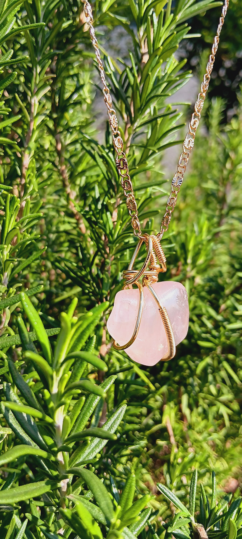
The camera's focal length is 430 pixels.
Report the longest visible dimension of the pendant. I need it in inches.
1.5 inches
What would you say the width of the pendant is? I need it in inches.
0.9 inches
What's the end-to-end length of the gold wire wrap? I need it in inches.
1.5 inches
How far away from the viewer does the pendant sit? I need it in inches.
5.1 inches
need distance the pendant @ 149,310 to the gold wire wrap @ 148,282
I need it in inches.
0.4 inches
